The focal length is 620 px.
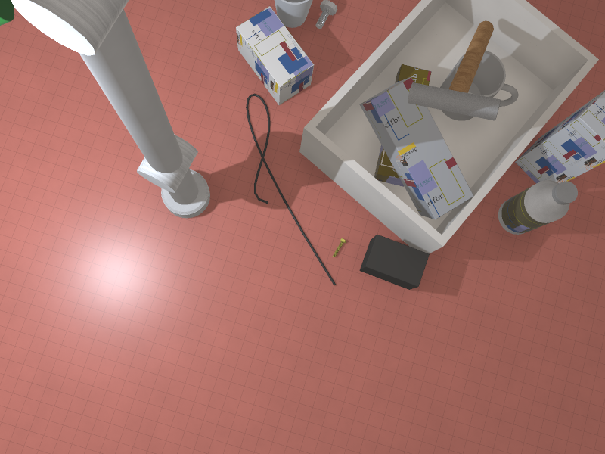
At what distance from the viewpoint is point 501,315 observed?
985mm

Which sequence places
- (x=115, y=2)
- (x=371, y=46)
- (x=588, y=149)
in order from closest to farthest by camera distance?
(x=115, y=2)
(x=588, y=149)
(x=371, y=46)

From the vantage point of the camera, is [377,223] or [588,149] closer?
[588,149]

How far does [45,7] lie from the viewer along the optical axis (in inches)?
14.01

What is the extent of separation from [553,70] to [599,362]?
471 mm

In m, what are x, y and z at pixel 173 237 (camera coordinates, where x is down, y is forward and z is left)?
(0.017, 0.978, 0.202)

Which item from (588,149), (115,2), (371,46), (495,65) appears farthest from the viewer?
(371,46)

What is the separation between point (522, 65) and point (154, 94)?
2.394 ft

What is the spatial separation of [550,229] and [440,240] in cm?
25.0

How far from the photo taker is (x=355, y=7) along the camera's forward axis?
1.062m

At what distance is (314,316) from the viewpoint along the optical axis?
0.969 metres

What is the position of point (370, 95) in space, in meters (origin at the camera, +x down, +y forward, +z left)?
(-0.217, 1.033, -0.113)

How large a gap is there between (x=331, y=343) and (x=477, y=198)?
310 millimetres

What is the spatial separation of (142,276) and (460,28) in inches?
26.37

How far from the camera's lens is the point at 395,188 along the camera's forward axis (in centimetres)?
100.8

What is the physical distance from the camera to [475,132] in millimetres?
1032

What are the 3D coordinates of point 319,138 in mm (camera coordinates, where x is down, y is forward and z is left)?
(-127, 893, -24)

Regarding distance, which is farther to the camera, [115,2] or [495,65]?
[495,65]

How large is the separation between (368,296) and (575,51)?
0.487 metres

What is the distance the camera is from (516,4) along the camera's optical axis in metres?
0.952

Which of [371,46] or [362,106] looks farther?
[371,46]

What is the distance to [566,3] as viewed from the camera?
1.085 m

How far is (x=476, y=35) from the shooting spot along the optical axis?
36.66 inches
